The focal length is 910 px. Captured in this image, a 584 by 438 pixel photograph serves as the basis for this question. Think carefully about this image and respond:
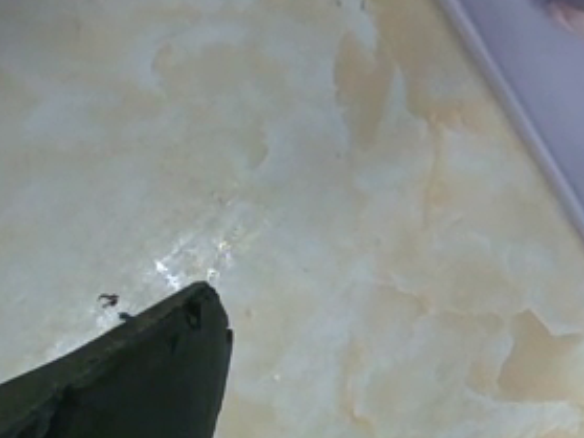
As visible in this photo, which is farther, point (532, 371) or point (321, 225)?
point (532, 371)

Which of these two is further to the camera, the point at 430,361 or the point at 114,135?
the point at 430,361

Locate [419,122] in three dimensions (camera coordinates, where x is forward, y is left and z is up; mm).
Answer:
(236, -34, 25)

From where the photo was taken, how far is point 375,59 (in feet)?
0.736

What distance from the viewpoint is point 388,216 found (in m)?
0.241

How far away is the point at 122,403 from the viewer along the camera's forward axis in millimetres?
113

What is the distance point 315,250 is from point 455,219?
0.139ft

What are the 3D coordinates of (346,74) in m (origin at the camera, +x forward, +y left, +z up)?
(0.223, -0.014, 0.035)

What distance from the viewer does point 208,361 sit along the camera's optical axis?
145mm

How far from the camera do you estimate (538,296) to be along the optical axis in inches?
10.71

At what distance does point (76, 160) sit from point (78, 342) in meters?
0.043

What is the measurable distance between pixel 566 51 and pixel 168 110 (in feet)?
0.362

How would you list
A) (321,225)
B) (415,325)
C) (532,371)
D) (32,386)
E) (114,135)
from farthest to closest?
(532,371), (415,325), (321,225), (114,135), (32,386)

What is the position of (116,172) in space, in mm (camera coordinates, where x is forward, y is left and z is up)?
(211, 37, 10)

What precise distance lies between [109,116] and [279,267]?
5.7 centimetres

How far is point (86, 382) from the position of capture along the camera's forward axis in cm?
10.6

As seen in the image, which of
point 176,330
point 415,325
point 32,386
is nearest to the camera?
point 32,386

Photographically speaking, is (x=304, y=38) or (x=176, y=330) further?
(x=304, y=38)

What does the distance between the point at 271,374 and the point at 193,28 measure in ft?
0.302

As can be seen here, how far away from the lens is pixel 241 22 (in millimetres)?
209

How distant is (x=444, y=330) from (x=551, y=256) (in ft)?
0.134

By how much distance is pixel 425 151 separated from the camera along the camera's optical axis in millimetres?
239

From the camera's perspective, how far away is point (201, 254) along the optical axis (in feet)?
0.738
